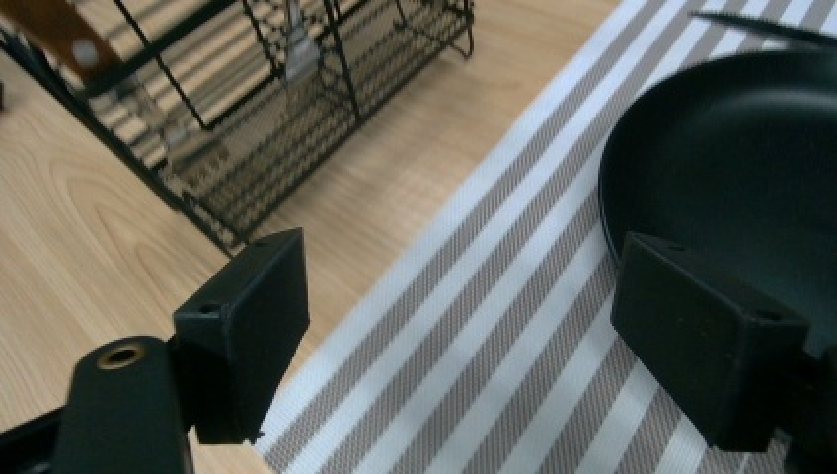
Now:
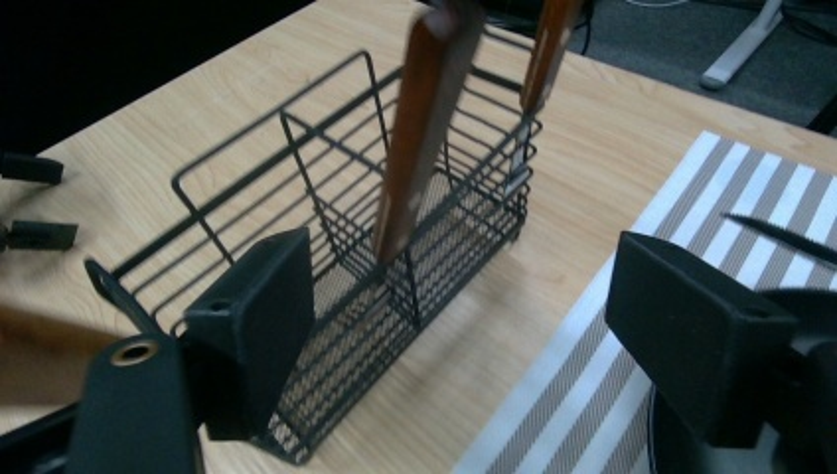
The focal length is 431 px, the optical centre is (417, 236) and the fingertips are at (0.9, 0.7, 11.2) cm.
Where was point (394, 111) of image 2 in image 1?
out of view
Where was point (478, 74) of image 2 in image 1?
out of view
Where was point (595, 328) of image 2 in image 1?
[551, 124]
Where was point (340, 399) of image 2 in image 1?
[273, 203]
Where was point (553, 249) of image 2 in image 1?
[509, 61]
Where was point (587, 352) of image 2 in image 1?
[543, 144]
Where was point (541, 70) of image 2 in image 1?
out of view
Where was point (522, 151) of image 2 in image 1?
out of view
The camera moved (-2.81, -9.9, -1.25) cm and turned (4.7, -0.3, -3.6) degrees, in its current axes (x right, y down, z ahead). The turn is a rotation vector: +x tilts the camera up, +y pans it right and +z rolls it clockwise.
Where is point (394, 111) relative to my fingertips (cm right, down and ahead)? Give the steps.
In image 1: out of view, so can't triangulate
Depth by eye ≈ 10.9 cm
Right of the camera = (x - centre x) × depth / focal length = (394 - 417) × 10.9 / 431 = -0.6 cm
Down from the camera = (y - centre y) × depth / focal length = (111 - 236) × 10.9 / 431 = -3.2 cm
Offset = (right, down, depth) - fingertips = (-0.6, -3.2, 10.9) - (0.9, 0.7, 11.2) = (-1.5, -3.9, -0.3) cm
Between the fingers? no
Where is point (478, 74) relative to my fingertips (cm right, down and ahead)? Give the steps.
In image 1: out of view, so can't triangulate
Depth by eye ≈ 22.9 cm
Right of the camera = (x - centre x) × depth / focal length = (478 - 417) × 22.9 / 431 = 3.2 cm
Down from the camera = (y - centre y) × depth / focal length = (74 - 236) × 22.9 / 431 = -8.6 cm
Offset = (right, down, depth) - fingertips = (3.2, -8.6, 22.9) - (0.9, 0.7, 11.2) = (2.3, -9.3, 11.7) cm
Between the fingers? no
